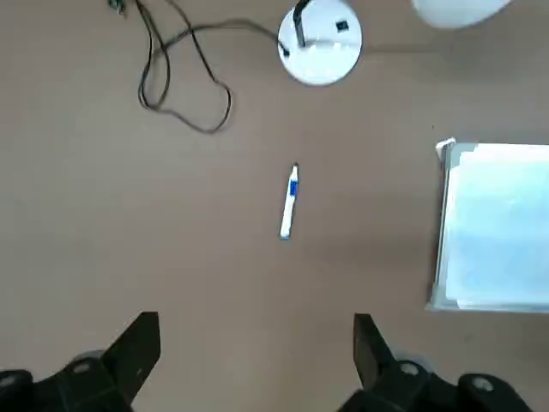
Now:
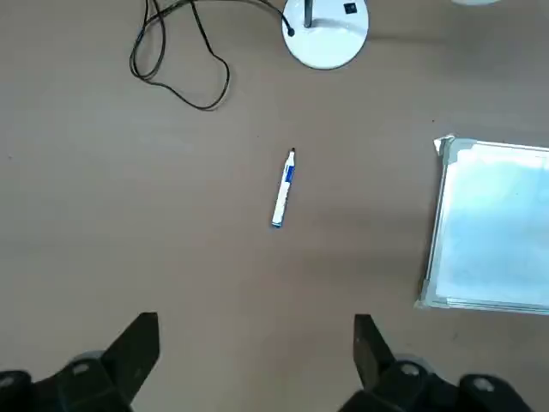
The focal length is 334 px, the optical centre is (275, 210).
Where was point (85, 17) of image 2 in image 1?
[97, 56]
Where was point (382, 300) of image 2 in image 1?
[391, 305]
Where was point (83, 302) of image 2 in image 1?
[110, 317]
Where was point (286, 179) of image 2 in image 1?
[291, 194]
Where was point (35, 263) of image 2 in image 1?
[65, 284]
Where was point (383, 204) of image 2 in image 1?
[387, 212]
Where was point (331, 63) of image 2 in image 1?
[327, 80]
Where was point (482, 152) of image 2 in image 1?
[485, 153]
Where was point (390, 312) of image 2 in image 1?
[401, 316]
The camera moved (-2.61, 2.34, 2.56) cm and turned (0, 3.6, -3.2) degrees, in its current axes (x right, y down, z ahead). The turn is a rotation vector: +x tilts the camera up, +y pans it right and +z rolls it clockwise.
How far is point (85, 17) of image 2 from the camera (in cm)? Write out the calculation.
Same point in image 1: (97, 56)
Lens distortion: small
Without the rotation = (97, 56) rotated by (0, -3.6, 3.2) degrees = (78, 40)
Parallax in y = 40 - 17 = 23 px
Pixels from centre = 40 - 210 = -170 px
Depth = (focal length * move down - pixels from centre * move ahead) / parallax = (334 * 2.34 - (-170) * 2.56) / 23 = (781.56 - (-435.2)) / 23 = 1216.76 / 23 = 52.9 cm
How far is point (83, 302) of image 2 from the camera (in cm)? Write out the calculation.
Same point in image 1: (110, 317)
Lens distortion: small
Without the rotation = (110, 317) rotated by (0, -3.6, 3.2) degrees = (77, 310)
Parallax in y = 310 - 302 = 8 px, too small to triangulate
Depth by eye ≈ 58.2 cm
